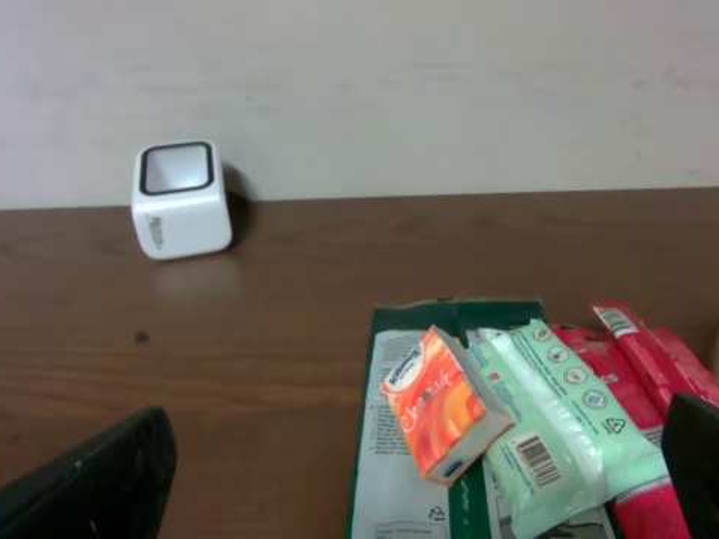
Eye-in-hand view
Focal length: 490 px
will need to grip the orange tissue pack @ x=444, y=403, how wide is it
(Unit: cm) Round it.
5 centimeters.

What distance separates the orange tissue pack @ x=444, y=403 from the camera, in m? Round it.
0.25 meters.

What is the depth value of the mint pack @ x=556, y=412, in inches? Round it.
10 inches.

